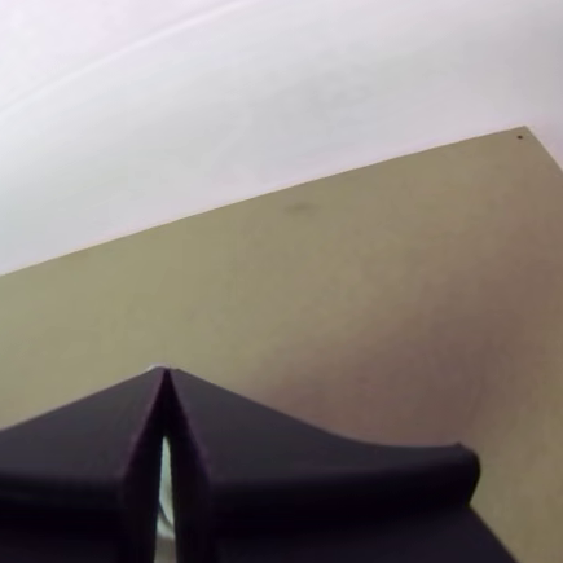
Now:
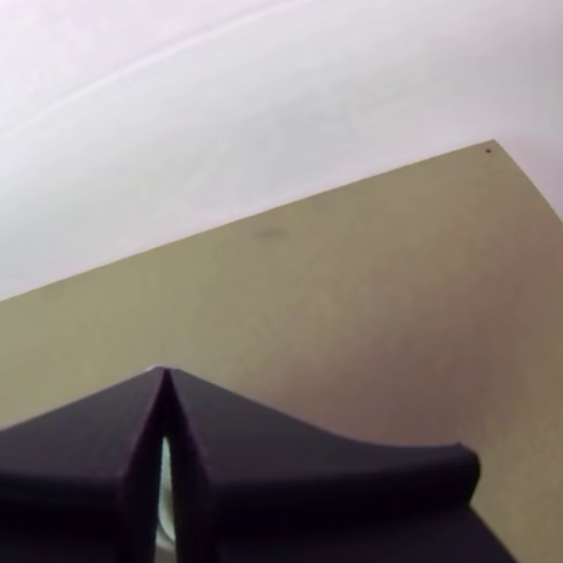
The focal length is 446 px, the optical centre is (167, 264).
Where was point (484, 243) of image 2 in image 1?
[516, 230]
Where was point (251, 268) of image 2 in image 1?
[281, 244]
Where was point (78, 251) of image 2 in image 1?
[101, 221]
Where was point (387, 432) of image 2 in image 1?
[417, 417]
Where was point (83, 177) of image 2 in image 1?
[109, 146]
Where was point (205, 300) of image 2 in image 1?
[232, 275]
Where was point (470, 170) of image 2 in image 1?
[502, 155]
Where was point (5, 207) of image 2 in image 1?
[28, 175]
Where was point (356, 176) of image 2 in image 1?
[387, 155]
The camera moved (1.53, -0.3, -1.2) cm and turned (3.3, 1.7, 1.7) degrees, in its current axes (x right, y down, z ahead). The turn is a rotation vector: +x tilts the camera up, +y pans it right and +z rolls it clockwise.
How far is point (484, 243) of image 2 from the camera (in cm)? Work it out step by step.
In image 1: (516, 230)
Lens distortion: too large to triangulate
Depth by eye: about 35.1 cm
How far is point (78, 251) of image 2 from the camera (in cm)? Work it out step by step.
In image 1: (101, 221)
Lens distortion: small
With the camera's turn undone = (101, 221) rotated by (-3.3, -1.7, -1.7) degrees = (87, 249)
Parallax in x = 87 - 78 = 9 px, too small to triangulate
Depth by eye: about 61.4 cm
